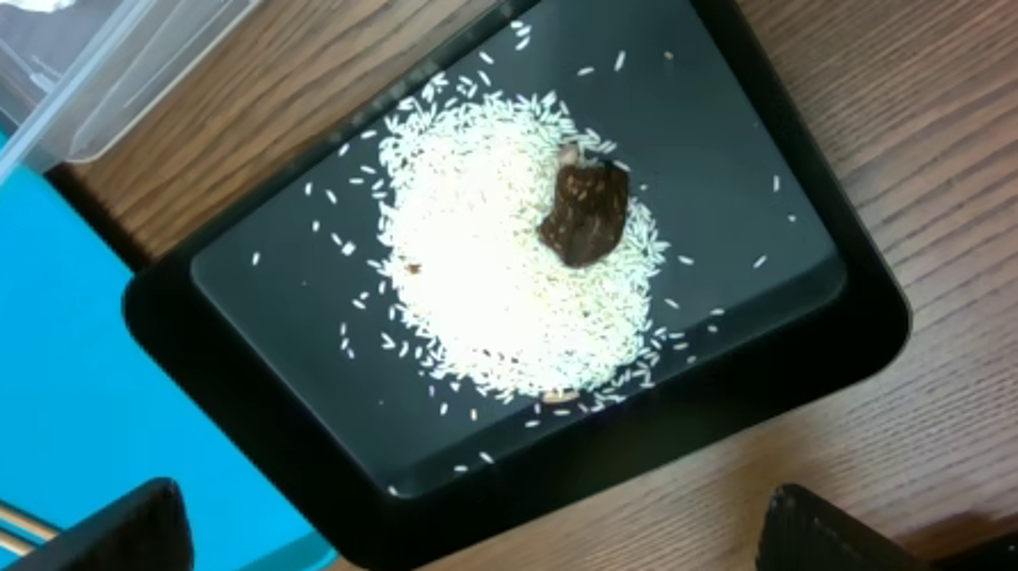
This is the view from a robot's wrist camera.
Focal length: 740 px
the black tray size along longest axis: 0.274 m
the black tray physical width: 0.194 m
estimated depth of the black tray: 0.372 m
